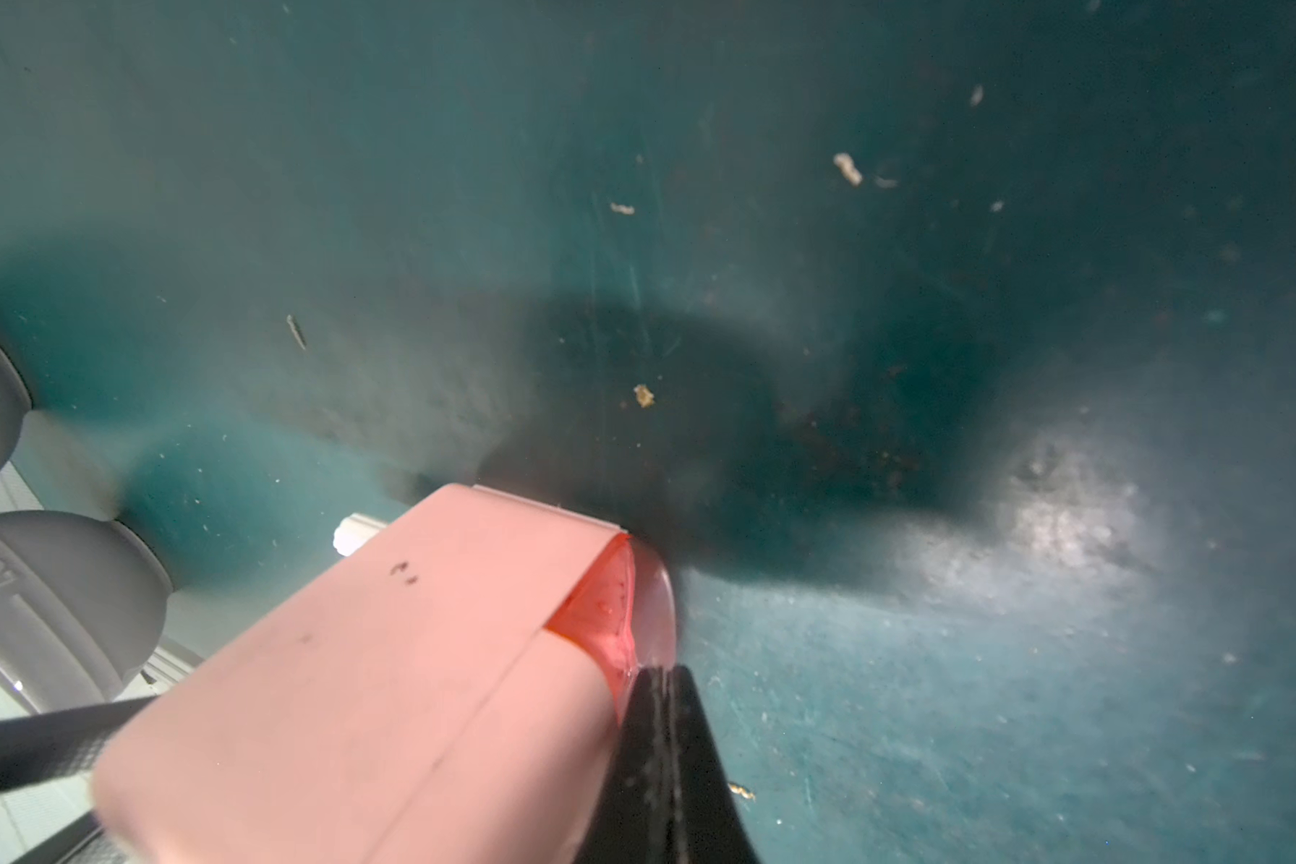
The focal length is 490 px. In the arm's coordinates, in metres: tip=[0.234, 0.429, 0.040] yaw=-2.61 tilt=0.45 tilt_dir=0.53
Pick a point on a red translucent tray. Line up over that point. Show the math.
Red translucent tray: at (613, 609)
Going straight down, the gripper lands at: (694, 607)
Error right in the picture ~ -0.012 m
Error up in the picture ~ 0.009 m
Picture right, in the arm's axes = (cos(yaw), sin(yaw)) = (cos(-2.61), sin(-2.61)) = (-0.862, -0.507)
Picture up, in the arm's axes = (-sin(yaw), cos(yaw)) = (0.507, -0.862)
Move = error right * picture right + error up * picture up = -0.012 * (-0.862, -0.507) + 0.009 * (0.507, -0.862) = (0.015, -0.002) m
New position = tip + move = (0.234, 0.429) + (0.015, -0.002) = (0.249, 0.427) m
Length of the move = sqrt(0.015**2 + (-0.002)**2) = 0.015 m
Lined up before the move (within 0.02 m)? 0.015 < 0.02, so yes
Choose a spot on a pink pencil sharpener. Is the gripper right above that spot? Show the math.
Pink pencil sharpener: at (367, 674)
Going straight down, the gripper lands at: (694, 607)
Error right in the picture ~ -0.037 m
Error up in the picture ~ 0.018 m (measured in the arm's xy plane; from this camera angle, the point appears below the landing spot)
Picture right, in the arm's axes = (cos(yaw), sin(yaw)) = (cos(-2.61), sin(-2.61)) = (-0.862, -0.507)
Picture up, in the arm's axes = (-sin(yaw), cos(yaw)) = (0.507, -0.862)
Move = error right * picture right + error up * picture up = -0.037 * (-0.862, -0.507) + 0.018 * (0.507, -0.862) = (0.041, 0.003) m
New position = tip + move = (0.234, 0.429) + (0.041, 0.003) = (0.275, 0.432) m
Length of the move = sqrt(0.041**2 + 0.003**2) = 0.041 m
Lined up (within 0.02 m)? 0.041 >= 0.02, so no
